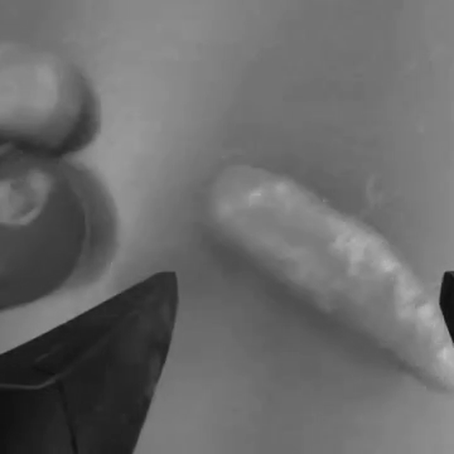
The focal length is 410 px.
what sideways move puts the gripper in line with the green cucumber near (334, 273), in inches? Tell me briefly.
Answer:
Maybe 0.5 in to the right.
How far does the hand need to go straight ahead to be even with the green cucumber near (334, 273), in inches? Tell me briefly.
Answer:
2.6 in in the pointing direction.
